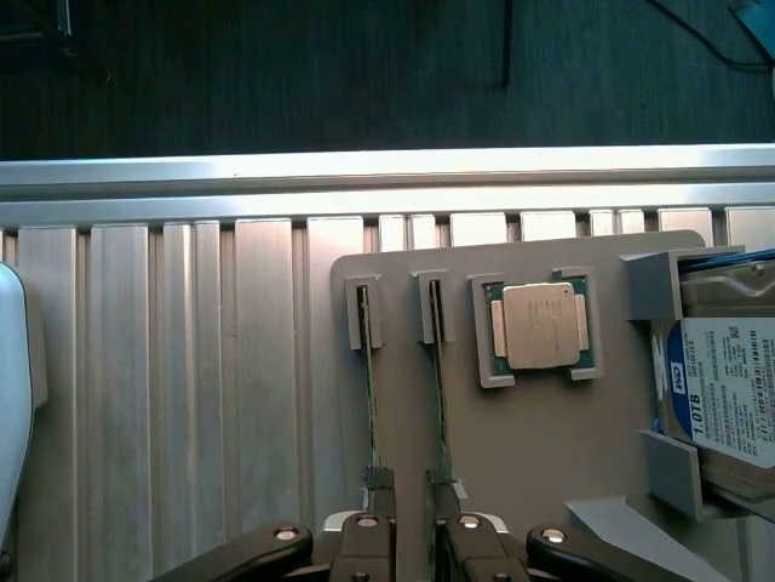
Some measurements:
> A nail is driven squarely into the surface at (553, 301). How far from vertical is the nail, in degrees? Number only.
0
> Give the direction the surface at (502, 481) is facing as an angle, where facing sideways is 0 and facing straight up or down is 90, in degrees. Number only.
89
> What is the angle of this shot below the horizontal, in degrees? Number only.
86
